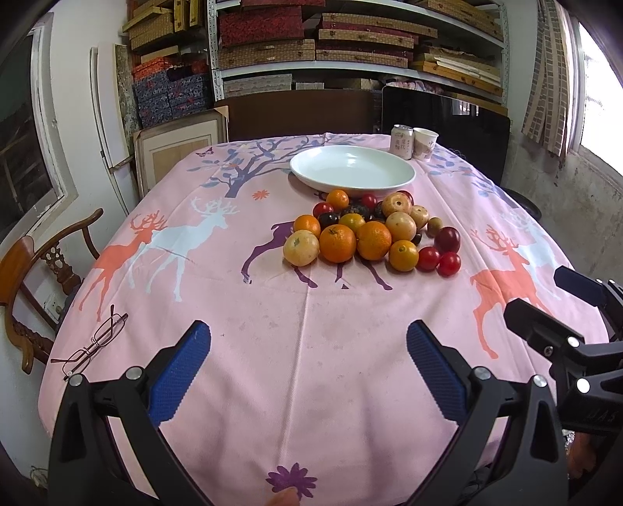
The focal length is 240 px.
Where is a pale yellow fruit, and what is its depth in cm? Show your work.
Pixel: (301, 248)
Edge pixels: (288, 261), (314, 235)
Span in the image = √((314 − 288)² + (261 − 235)²) = 37 px
Physical span ≈ 4.2 cm
Depth = focal length × physical span / span in the image = 240 × 4.2 / 37 = 27.2 cm
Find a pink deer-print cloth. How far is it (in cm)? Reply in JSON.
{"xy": [308, 394], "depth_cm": 17.2}
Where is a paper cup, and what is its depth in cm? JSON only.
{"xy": [425, 139], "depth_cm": 53.0}
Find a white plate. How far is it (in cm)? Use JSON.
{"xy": [353, 169], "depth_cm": 50.0}
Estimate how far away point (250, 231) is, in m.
0.35
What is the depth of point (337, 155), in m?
0.54
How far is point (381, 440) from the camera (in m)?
0.14
